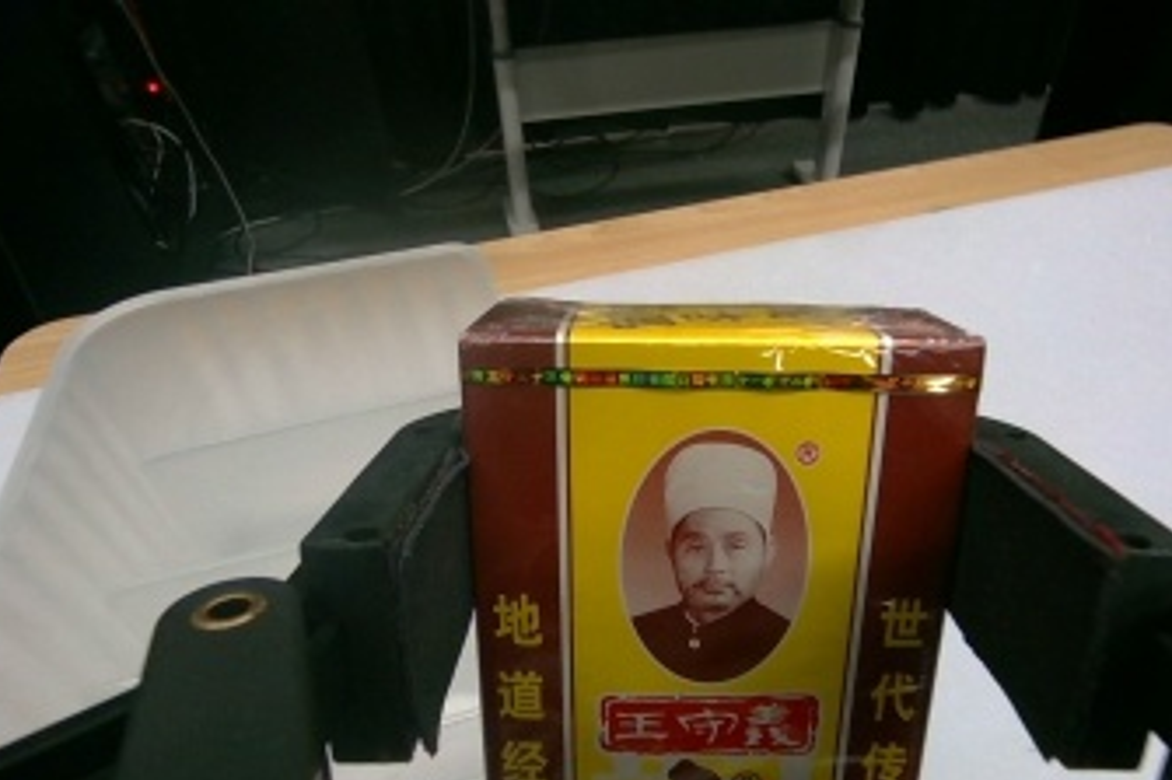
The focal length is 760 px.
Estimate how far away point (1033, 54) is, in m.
1.95
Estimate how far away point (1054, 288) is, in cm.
38.5
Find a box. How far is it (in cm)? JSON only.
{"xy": [718, 445], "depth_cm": 8.3}
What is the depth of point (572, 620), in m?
0.09
